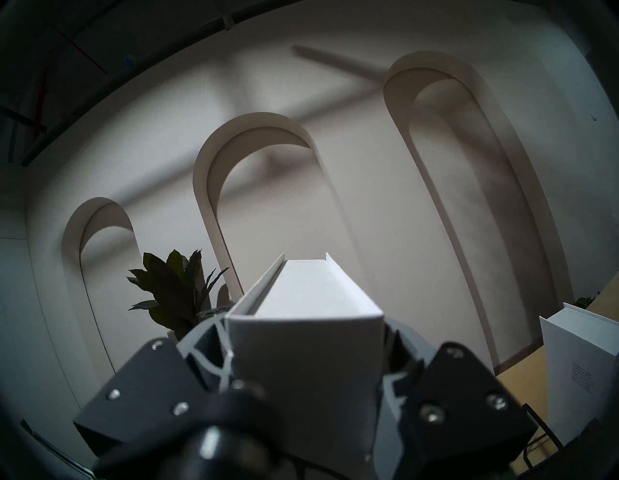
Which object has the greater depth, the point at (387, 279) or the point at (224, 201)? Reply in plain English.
The point at (224, 201) is the more distant one.
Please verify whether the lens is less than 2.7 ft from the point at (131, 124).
No
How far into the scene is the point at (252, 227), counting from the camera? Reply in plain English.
It's about 5.1 ft away.
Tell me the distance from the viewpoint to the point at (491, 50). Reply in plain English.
Estimated at 4.3 ft.
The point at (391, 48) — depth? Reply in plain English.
4.5 ft.
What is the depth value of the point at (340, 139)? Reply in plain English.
It's roughly 4.5 ft from the lens.
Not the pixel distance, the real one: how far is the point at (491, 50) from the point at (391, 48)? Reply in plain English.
I get 2.7 ft.
